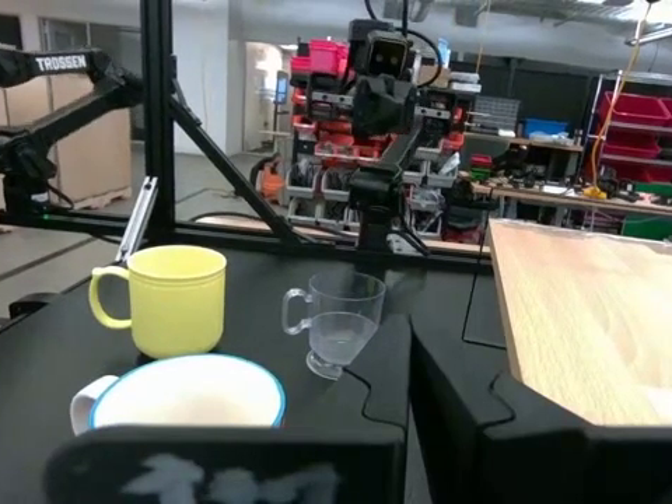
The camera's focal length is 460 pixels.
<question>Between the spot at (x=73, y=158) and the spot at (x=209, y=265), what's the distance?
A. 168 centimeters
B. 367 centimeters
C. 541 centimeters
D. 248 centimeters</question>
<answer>B</answer>
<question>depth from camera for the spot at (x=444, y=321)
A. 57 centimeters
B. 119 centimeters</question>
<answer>A</answer>
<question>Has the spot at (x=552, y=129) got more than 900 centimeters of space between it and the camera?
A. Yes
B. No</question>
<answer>B</answer>
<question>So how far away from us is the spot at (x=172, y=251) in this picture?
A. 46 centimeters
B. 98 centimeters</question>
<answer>A</answer>
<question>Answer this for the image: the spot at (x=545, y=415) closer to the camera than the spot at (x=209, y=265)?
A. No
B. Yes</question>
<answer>B</answer>
